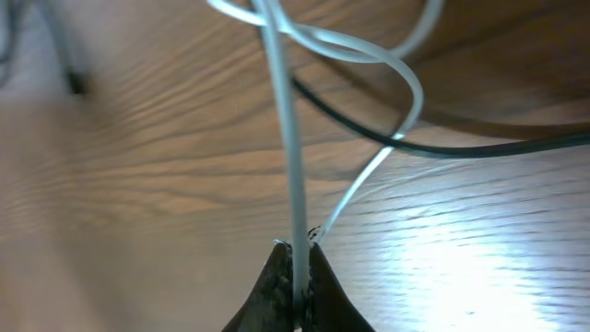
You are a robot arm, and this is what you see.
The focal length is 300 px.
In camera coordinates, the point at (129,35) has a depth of 22.3 centimeters.
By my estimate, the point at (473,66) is 11.2 centimeters from the camera.
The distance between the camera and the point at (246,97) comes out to 17.6 centimeters.
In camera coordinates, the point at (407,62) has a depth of 12.4 centimeters.
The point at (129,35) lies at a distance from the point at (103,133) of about 10.6 centimeters.
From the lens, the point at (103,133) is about 28.2 centimeters away.
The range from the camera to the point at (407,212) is 14.1 centimeters.
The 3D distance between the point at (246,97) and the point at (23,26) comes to 31.6 centimeters.
